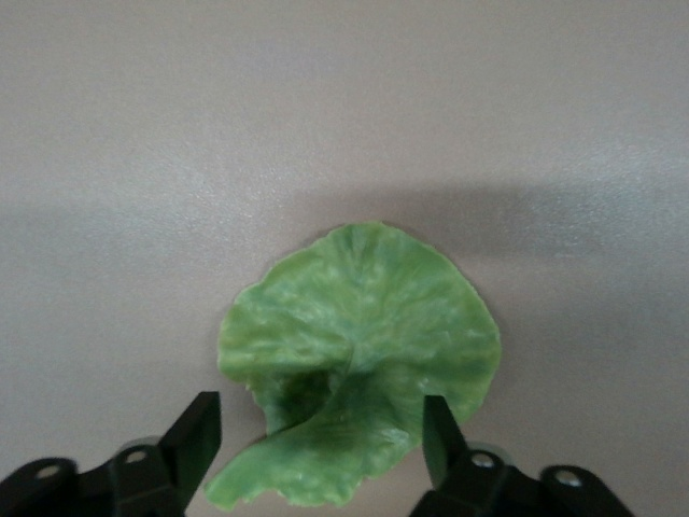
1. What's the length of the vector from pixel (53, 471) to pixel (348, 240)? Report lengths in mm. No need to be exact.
121 millimetres.
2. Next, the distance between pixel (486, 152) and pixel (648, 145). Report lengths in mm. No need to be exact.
67 millimetres.
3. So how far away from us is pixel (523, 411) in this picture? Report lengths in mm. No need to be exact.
186 millimetres.
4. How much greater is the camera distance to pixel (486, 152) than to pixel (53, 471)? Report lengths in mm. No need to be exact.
68 millimetres.
